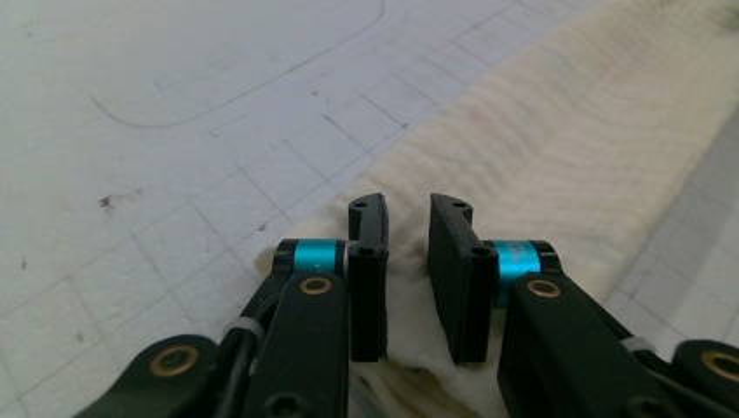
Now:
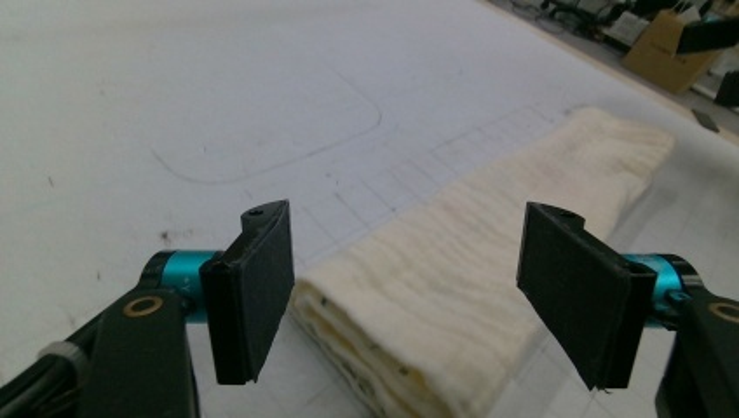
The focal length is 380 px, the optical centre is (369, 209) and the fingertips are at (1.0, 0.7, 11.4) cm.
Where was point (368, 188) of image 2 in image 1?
[369, 102]
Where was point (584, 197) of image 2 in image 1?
[680, 77]
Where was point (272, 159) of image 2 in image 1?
[242, 84]
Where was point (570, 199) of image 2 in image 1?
[658, 83]
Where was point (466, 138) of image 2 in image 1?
[501, 15]
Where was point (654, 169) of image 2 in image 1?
out of view
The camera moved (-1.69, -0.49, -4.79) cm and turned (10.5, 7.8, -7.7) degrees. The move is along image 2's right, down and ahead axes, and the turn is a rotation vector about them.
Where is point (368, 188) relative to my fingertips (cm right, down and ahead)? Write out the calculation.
Same point in image 1: (369, 102)
Lens distortion: small
Without the rotation = (369, 102) rotated by (-10.5, -7.8, 7.7) degrees = (327, 171)
Parallax in x = 327 − 368 = -41 px
Pixels from centre = 327 − 369 = -42 px
Depth = (focal length × move right − pixels from centre × move ahead) ÷ parallax = (380 × (-1.69) − (-42) × (-4.79)) ÷ (-41) = (-642.2 − 201.18) ÷ (-41) = -843.38 ÷ (-41) = 20.6 cm
Right of the camera = (x − centre x) × depth ÷ focal length = (368 − 369) × 20.6 ÷ 380 = -0.1 cm
Down from the camera = (y − centre y) × depth ÷ focal length = (188 − 209) × 20.6 ÷ 380 = -1.1 cm
From the fingertips = (right, down, depth) − fingertips = (-0.1, -1.1, 20.6) − (1.0, 0.7, 11.4) = (-1.1, -1.8, 9.2) cm
Between the fingers? no
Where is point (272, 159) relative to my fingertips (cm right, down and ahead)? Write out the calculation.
Same point in image 1: (242, 84)
Lens distortion: small
Without the rotation = (242, 84) rotated by (-10.5, -7.8, 7.7) degrees = (203, 134)
Parallax in x = 203 − 272 = -69 px
Pixels from centre = 203 − 369 = -166 px
Depth = (focal length × move right − pixels from centre × move ahead) ÷ parallax = (380 × (-1.69) − (-166) × (-4.79)) ÷ (-69) = (-642.2 − 795.14) ÷ (-69) = -1437.34 ÷ (-69) = 20.8 cm
Right of the camera = (x − centre x) × depth ÷ focal length = (272 − 369) × 20.8 ÷ 380 = -5.3 cm
Down from the camera = (y − centre y) × depth ÷ focal length = (159 − 209) × 20.8 ÷ 380 = -2.7 cm
From the fingertips = (right, down, depth) − fingertips = (-5.3, -2.7, 20.8) − (1.0, 0.7, 11.4) = (-6.3, -3.4, 9.4) cm
Between the fingers? no
